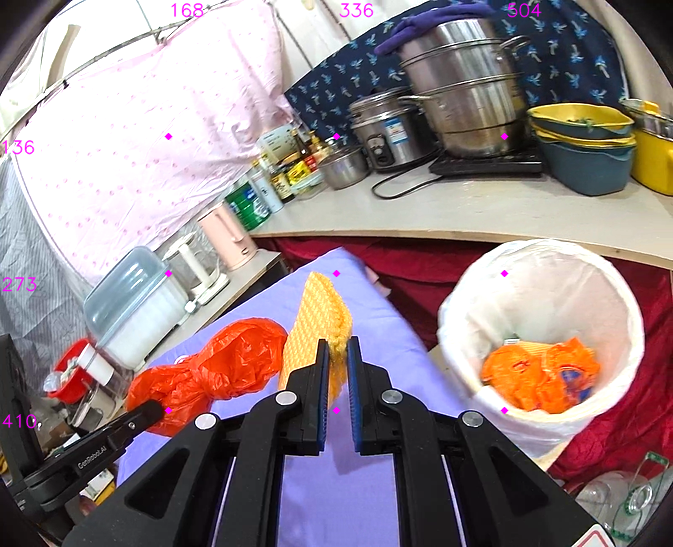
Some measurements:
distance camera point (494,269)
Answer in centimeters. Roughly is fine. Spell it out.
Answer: Thirty-one centimetres.
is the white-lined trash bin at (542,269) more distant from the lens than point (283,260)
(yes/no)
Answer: No.
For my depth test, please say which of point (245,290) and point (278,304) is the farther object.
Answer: Point (245,290).
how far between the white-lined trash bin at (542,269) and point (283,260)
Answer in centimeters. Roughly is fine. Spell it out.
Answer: Seventy-four centimetres.
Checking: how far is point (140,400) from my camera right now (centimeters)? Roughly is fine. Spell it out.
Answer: Sixteen centimetres.
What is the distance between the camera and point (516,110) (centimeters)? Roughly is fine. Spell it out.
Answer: Thirty-six centimetres.
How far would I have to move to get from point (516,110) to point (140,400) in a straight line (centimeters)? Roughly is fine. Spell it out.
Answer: Seventy-four centimetres.
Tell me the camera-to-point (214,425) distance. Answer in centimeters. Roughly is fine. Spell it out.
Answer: Six centimetres.
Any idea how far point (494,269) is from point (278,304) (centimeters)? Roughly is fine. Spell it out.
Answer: Forty-one centimetres.
